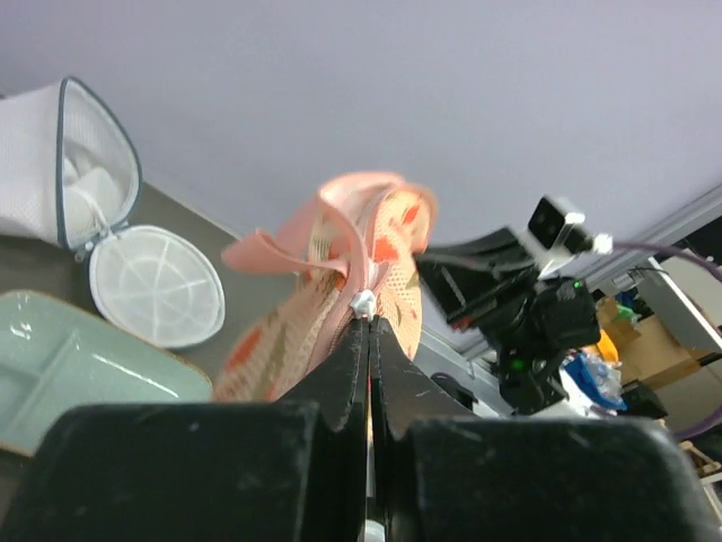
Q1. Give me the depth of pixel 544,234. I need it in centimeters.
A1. 41.8cm.

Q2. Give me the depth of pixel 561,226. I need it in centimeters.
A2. 40.0cm.

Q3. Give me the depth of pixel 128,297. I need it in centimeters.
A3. 48.4cm.

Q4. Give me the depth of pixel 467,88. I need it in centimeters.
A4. 60.2cm.

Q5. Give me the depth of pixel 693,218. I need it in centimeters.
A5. 72.7cm.

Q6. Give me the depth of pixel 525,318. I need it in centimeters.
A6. 44.0cm.

